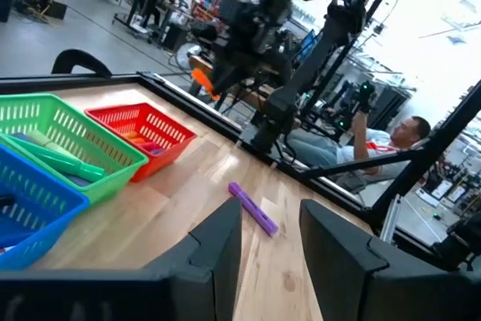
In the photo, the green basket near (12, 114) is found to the left of the gripper.
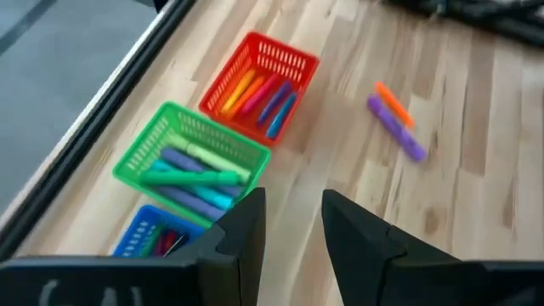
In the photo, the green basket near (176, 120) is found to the left of the gripper.
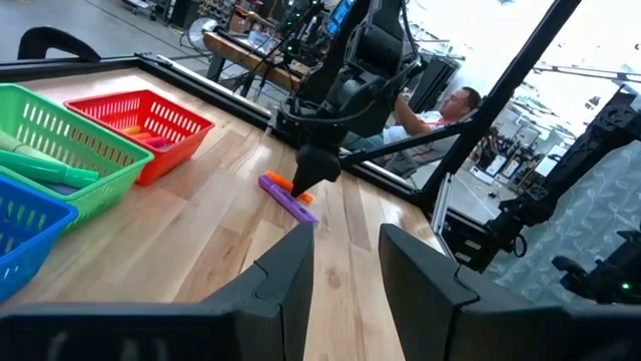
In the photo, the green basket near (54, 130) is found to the left of the gripper.
